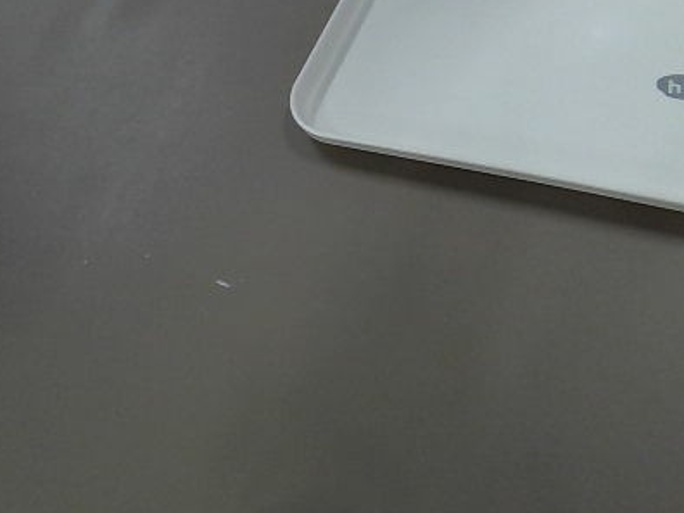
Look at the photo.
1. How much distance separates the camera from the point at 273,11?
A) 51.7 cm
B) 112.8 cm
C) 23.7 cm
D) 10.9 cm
A)
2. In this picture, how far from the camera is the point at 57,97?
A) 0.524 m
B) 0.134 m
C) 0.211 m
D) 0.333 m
A)
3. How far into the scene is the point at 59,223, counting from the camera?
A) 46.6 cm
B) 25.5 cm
A)
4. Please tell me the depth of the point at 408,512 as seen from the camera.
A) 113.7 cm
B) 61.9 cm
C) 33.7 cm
C)
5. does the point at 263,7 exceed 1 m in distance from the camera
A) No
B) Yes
A)
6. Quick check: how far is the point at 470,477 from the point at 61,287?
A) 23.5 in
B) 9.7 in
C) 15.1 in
B)
